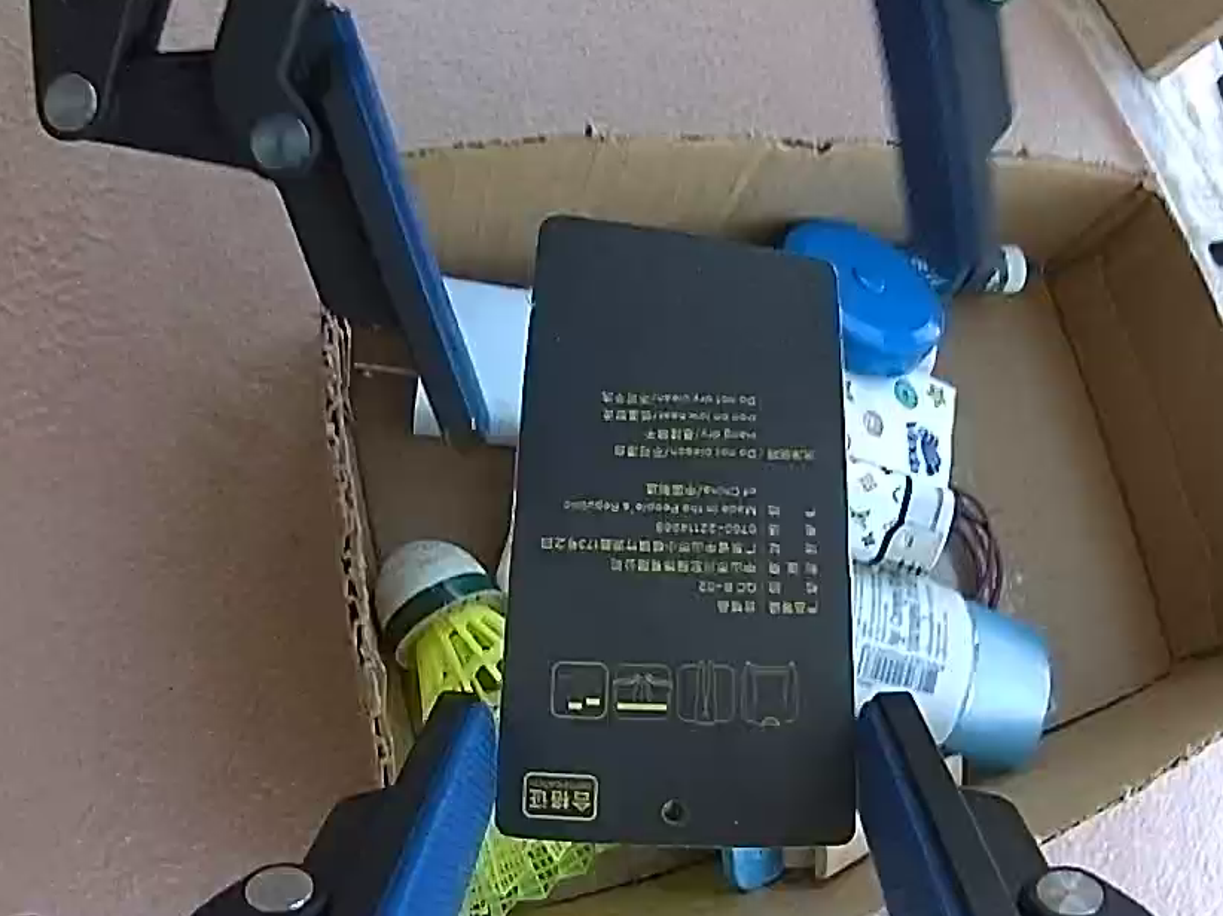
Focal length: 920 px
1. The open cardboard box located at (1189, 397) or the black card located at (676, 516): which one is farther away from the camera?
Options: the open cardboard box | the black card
the open cardboard box
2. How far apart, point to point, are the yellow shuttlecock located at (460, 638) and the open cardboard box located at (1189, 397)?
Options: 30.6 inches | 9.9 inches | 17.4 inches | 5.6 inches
9.9 inches
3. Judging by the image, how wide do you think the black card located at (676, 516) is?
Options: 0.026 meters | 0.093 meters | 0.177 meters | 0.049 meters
0.049 meters
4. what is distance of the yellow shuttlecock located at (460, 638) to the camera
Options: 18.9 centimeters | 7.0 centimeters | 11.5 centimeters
18.9 centimeters
